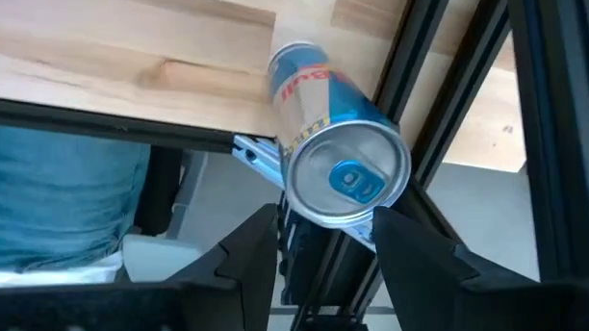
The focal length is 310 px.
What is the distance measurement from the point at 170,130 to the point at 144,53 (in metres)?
0.06

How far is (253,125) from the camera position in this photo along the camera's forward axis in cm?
25.8

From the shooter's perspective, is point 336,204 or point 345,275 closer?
point 336,204

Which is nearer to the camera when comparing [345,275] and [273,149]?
[273,149]

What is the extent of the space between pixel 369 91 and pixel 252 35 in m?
0.10

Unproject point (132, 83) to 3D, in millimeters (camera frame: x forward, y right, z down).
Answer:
(231, -119, -60)

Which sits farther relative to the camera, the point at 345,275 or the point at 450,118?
the point at 345,275

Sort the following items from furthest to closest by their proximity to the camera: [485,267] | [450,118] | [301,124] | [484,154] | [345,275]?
[345,275] → [484,154] → [450,118] → [301,124] → [485,267]

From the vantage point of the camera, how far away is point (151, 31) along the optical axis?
0.21 metres

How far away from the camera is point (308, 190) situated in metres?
0.13

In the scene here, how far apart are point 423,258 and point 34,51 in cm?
26.9

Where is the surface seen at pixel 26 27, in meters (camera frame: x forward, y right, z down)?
(0.206, -0.174, -0.090)

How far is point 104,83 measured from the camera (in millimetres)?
229

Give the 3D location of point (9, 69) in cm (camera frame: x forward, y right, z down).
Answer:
(21.9, -19.7, -6.6)

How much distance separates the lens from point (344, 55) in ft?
0.76

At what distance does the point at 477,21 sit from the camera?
213 mm

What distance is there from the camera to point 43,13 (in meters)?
0.20

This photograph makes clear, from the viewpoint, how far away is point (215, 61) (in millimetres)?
226

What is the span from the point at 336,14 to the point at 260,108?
0.291 ft

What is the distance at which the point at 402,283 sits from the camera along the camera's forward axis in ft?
0.26

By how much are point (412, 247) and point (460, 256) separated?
0.036 feet

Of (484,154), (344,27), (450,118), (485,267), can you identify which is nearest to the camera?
(485,267)
